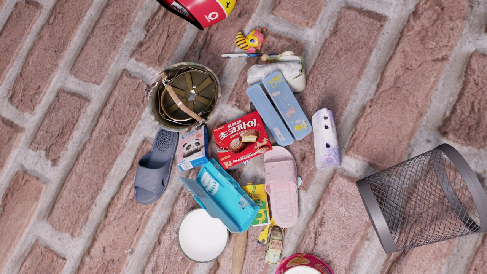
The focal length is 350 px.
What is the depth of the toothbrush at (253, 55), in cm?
111.7
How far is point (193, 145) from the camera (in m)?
1.036
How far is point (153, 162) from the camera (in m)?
1.049
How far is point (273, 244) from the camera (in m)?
0.956
